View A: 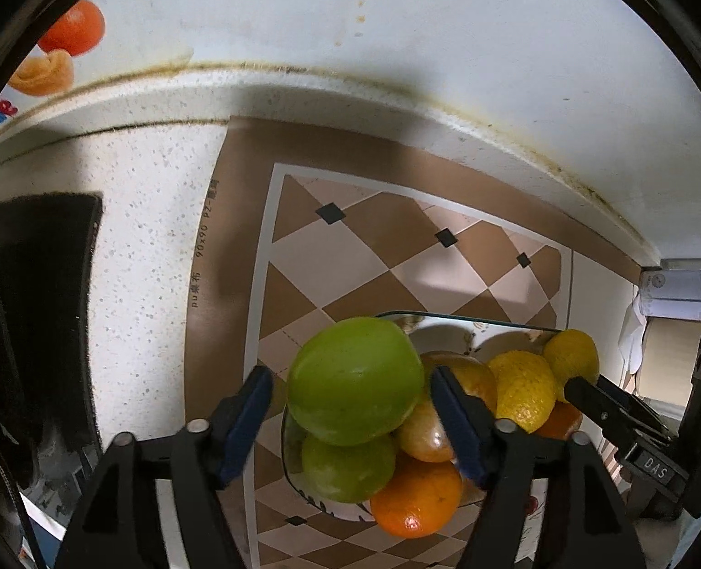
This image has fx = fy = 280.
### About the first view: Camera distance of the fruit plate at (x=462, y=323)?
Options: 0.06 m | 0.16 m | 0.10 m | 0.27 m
0.16 m

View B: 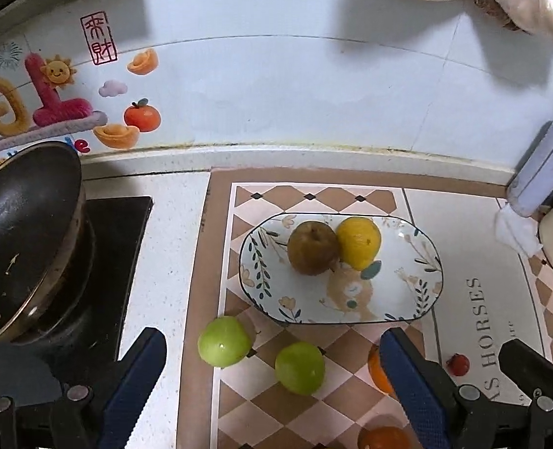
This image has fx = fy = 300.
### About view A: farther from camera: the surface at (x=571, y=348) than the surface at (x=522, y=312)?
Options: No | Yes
No

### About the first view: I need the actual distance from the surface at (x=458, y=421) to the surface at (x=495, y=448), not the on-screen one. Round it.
0.02 m

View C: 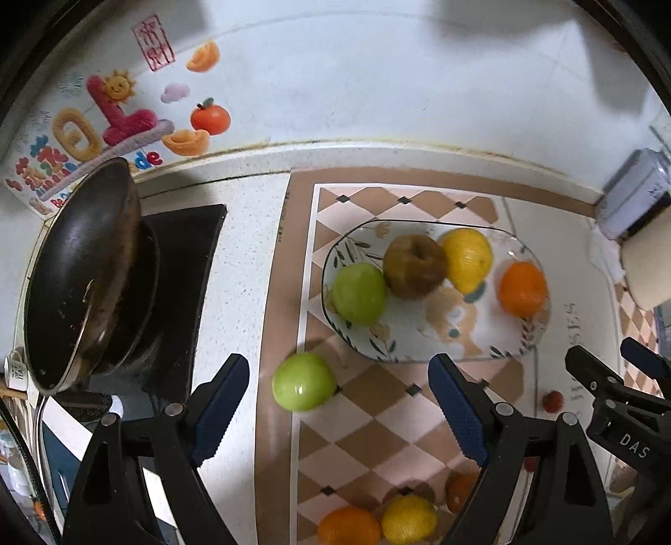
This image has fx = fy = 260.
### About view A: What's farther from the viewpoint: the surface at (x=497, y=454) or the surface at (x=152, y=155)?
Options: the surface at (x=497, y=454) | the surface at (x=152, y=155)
the surface at (x=152, y=155)

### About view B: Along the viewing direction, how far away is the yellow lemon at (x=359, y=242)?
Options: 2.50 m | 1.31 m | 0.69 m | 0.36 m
0.36 m

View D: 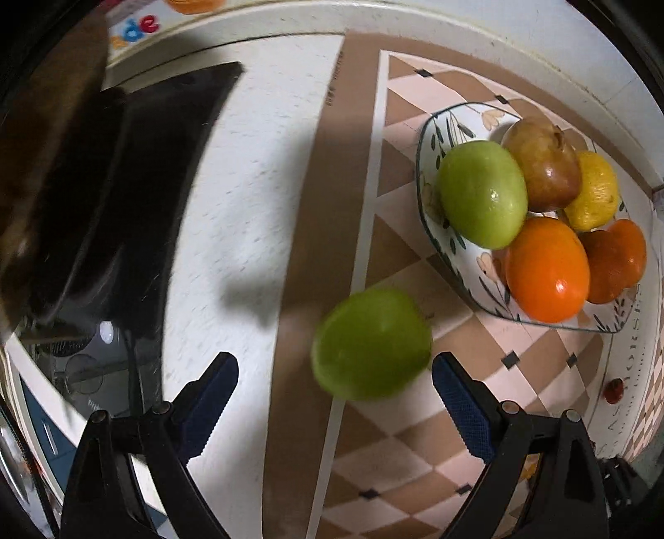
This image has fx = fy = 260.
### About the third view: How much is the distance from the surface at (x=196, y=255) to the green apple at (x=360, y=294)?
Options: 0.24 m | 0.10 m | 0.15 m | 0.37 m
0.24 m

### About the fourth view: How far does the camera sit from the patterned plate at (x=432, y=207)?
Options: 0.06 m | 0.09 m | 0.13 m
0.13 m

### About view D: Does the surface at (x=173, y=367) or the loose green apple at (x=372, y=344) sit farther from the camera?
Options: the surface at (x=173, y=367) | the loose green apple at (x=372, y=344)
the surface at (x=173, y=367)

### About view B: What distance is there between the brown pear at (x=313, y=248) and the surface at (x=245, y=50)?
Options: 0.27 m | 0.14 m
0.27 m

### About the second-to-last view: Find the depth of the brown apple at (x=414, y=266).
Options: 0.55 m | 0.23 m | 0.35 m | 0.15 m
0.23 m

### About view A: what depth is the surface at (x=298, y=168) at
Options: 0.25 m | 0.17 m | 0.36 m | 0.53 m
0.17 m

